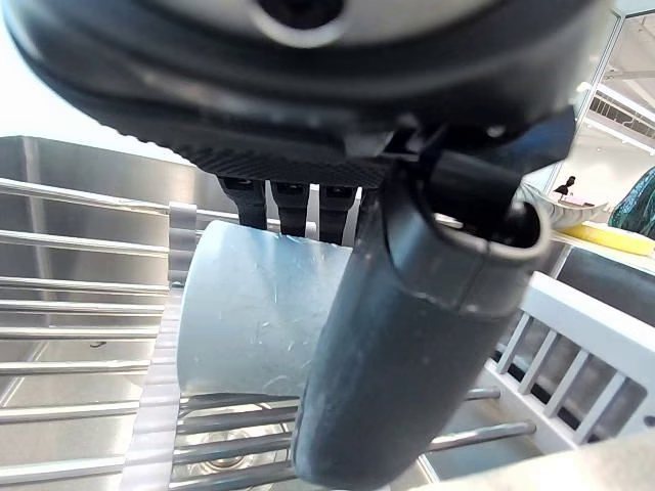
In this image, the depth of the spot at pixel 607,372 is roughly 16.4 centimeters.
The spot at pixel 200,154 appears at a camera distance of 7.0 centimeters.
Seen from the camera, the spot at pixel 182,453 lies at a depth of 9.1 centimeters.
